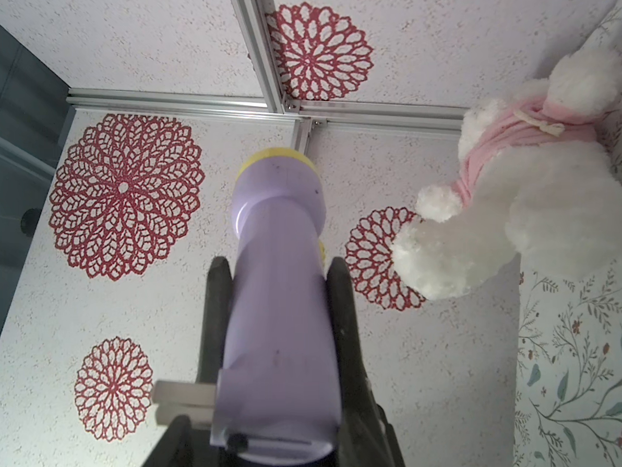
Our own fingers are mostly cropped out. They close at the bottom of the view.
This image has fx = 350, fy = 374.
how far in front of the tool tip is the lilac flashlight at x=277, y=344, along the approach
Approx. 0.3 inches
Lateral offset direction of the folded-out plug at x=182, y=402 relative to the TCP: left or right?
Left
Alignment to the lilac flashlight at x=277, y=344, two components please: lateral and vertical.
Right by 0.1 inches, then up by 0.9 inches
